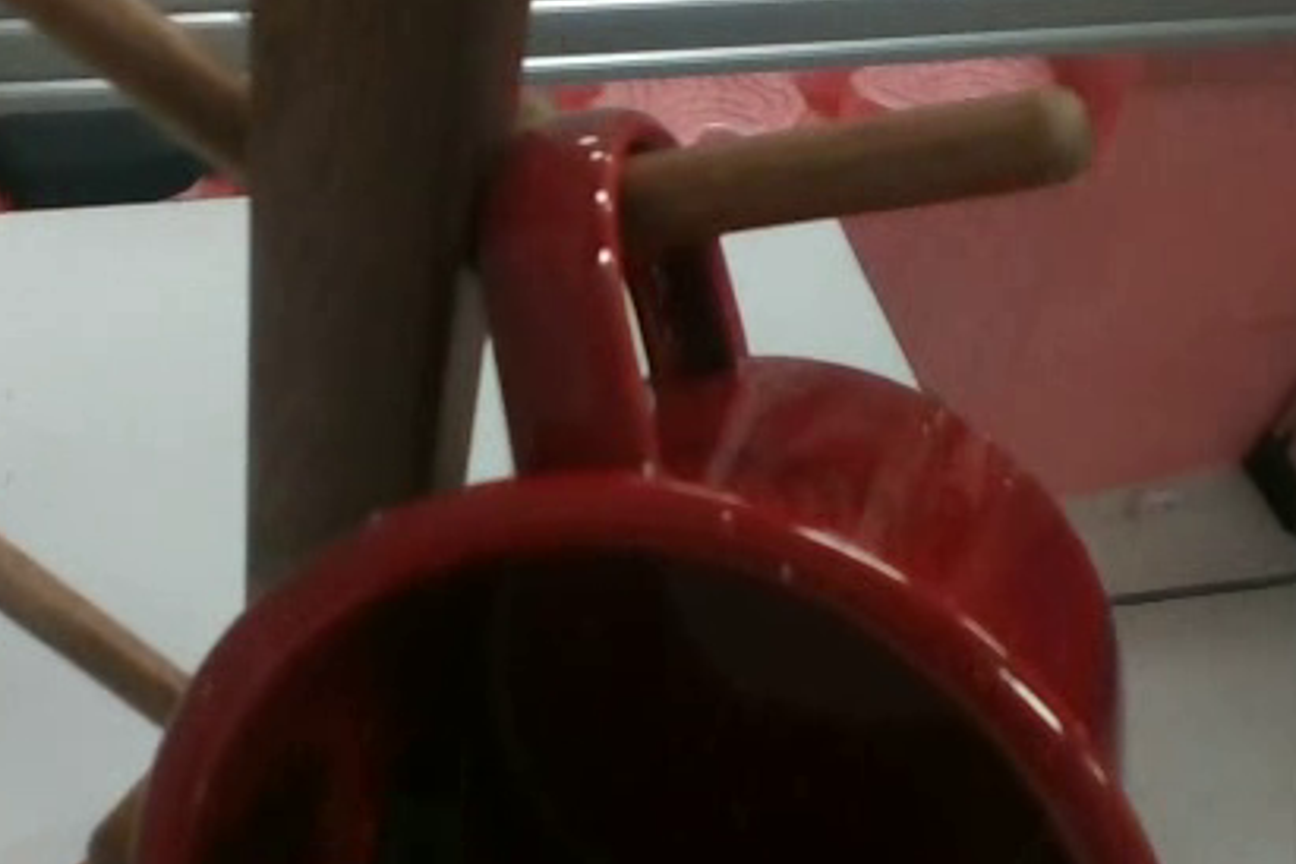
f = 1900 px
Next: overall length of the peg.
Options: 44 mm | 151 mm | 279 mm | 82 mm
44 mm
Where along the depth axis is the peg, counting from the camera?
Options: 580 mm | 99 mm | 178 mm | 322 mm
178 mm
